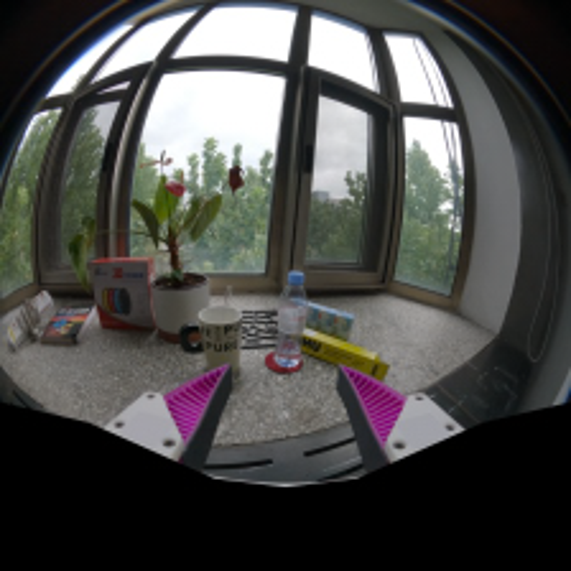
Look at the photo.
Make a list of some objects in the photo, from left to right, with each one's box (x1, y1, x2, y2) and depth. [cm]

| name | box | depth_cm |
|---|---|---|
| potted plant | [69, 153, 245, 342] | 49.5 |
| red and white box | [89, 257, 155, 329] | 50.2 |
| white mug | [199, 306, 242, 377] | 40.2 |
| red round coaster | [265, 352, 303, 375] | 50.1 |
| clear plastic bottle | [275, 270, 306, 370] | 44.2 |
| yellow box | [301, 329, 390, 380] | 52.8 |
| light blue box | [306, 303, 354, 342] | 61.2 |

